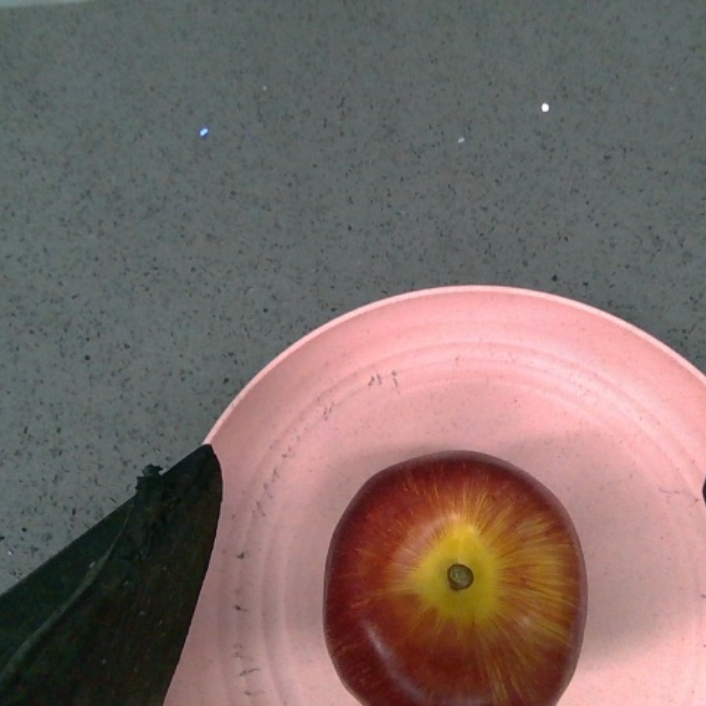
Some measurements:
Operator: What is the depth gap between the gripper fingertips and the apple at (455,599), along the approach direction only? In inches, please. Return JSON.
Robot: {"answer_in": 0.8}
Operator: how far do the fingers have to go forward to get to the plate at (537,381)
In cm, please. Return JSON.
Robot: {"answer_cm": 12.9}
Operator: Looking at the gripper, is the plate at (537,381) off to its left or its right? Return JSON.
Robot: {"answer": "right"}
